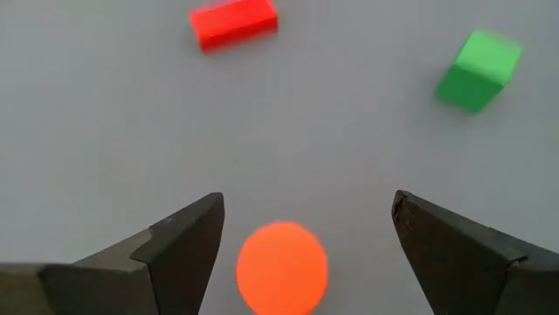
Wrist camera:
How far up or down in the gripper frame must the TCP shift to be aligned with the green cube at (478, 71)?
4.9 cm up
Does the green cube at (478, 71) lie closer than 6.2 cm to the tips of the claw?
no
